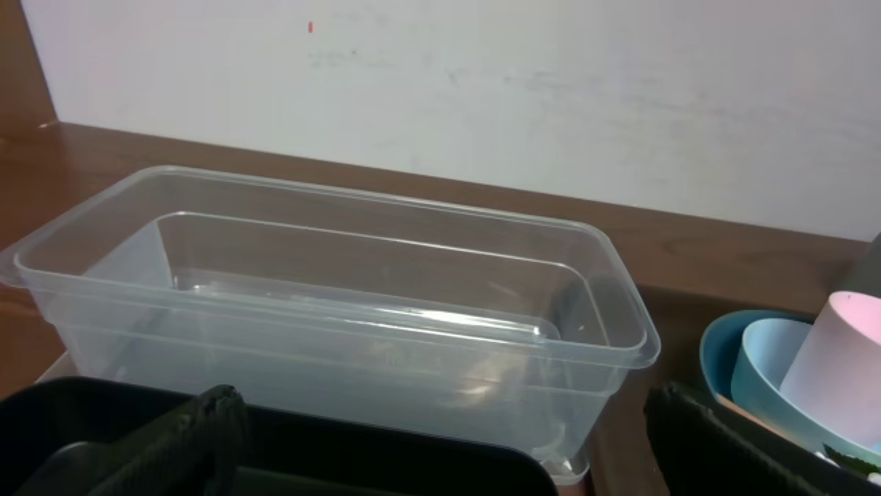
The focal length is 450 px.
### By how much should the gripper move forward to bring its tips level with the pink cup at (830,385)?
14.4 cm

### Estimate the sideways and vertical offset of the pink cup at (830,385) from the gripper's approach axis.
24.5 cm to the right; 12.9 cm down

